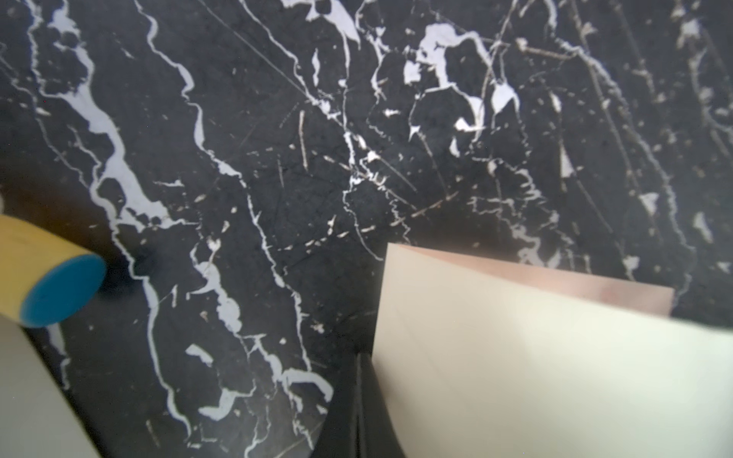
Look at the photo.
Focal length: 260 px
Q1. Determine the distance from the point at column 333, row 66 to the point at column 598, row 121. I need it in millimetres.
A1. 98 millimetres

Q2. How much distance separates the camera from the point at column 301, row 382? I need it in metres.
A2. 0.099 metres

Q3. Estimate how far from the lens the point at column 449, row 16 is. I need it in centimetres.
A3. 9.3 centimetres

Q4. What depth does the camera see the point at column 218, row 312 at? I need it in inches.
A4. 3.9 inches

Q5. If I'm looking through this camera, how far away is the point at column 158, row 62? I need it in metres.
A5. 0.097 metres

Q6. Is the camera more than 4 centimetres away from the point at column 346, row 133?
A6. Yes

